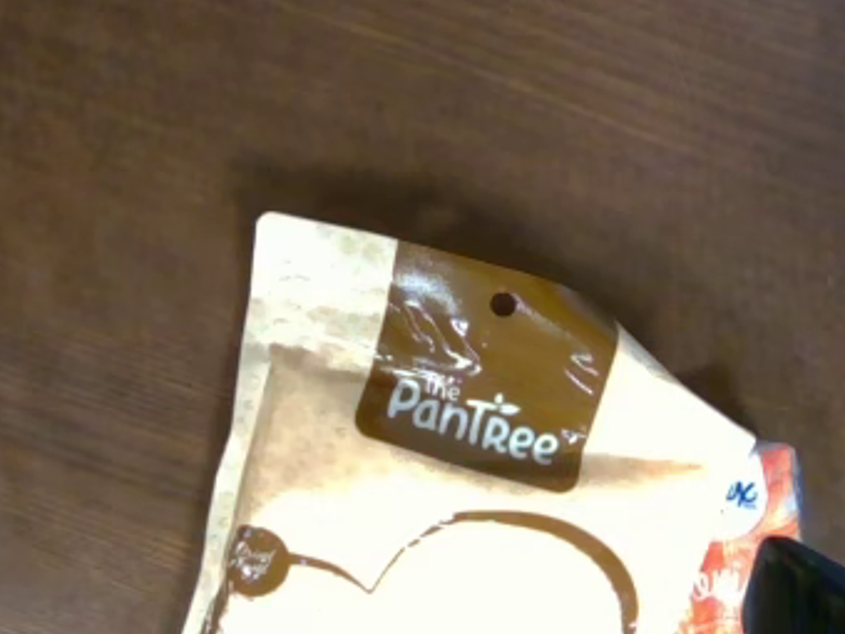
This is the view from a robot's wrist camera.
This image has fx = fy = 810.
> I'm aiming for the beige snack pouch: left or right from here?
Right
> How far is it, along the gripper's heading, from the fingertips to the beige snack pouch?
12.8 centimeters
